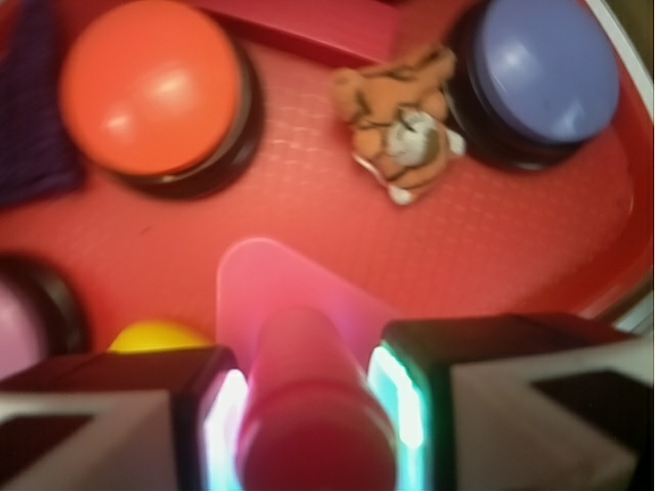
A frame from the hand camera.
Kindly provide the distance between the surface at column 500, row 235 and the surface at column 244, row 299. Report lengths in centimetres. Tell me briefly.
Estimated: 13.3 centimeters.
Kindly provide the distance between the surface at column 229, row 215 and the surface at column 158, row 214. Report lengths in centimetres. Tell me briefly.
Estimated: 3.5 centimeters.
Kindly provide the distance between the surface at column 564, row 281 and the surface at column 89, row 241. Report lengths in centimetres. Tell me briefly.
Estimated: 24.6 centimeters.
